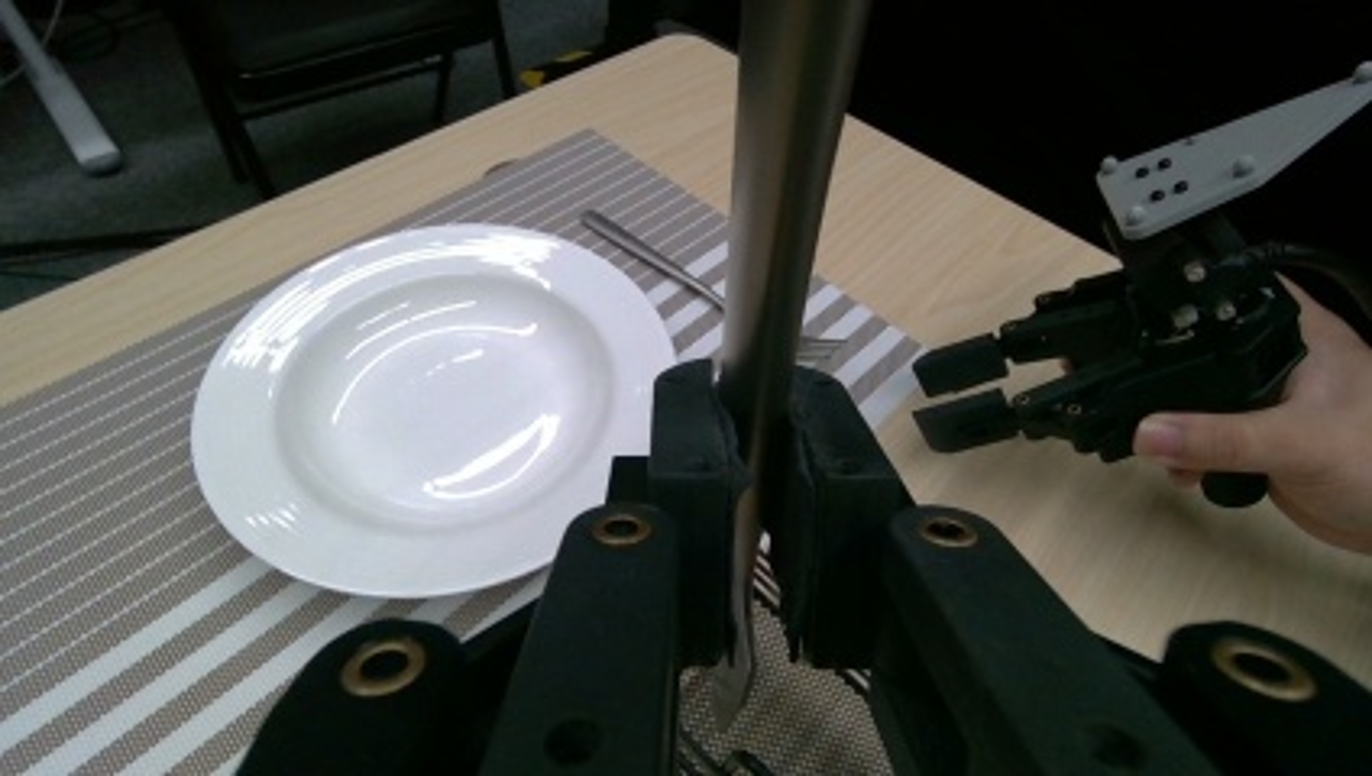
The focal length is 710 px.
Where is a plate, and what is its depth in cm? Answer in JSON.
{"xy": [425, 396], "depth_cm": 34.5}
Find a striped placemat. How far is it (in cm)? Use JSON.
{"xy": [163, 635], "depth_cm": 27.4}
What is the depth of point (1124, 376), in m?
0.27
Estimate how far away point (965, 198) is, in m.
0.50
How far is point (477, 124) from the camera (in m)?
0.51
